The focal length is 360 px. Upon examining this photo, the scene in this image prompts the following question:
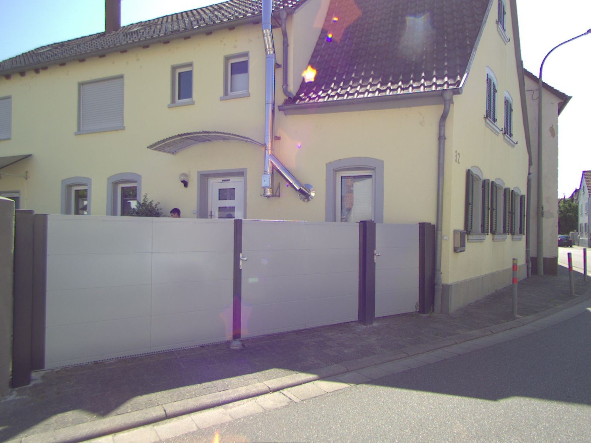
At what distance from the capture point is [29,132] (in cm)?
1024

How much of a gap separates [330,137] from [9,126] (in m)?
9.83

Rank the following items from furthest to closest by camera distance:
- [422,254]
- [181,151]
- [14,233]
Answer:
[181,151] → [422,254] → [14,233]

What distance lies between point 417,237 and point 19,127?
1139 cm

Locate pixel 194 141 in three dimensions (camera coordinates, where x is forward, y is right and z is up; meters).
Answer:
(8.55, -2.42, 1.83)

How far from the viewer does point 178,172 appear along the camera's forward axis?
28.4ft

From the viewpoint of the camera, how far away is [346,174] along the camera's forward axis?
7756 mm

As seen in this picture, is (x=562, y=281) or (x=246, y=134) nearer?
(x=246, y=134)

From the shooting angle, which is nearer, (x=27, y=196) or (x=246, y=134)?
(x=246, y=134)

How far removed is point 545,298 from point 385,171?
450cm

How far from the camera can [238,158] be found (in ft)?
26.7

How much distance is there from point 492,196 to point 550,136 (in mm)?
5971

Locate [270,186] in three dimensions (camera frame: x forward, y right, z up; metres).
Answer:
(7.86, -0.54, 0.73)

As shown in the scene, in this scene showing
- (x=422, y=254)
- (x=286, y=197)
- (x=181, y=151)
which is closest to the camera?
(x=422, y=254)

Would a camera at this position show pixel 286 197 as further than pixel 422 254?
Yes

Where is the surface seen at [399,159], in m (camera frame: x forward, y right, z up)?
(7.11, 1.97, 1.15)

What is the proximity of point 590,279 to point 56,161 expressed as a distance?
15988 mm

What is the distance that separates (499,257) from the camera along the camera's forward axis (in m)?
10.3

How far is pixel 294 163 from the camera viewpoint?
7.73 metres

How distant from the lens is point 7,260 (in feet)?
10.7

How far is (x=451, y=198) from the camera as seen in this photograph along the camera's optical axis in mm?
6997

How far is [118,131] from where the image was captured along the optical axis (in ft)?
30.4

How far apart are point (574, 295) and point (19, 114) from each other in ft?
50.6
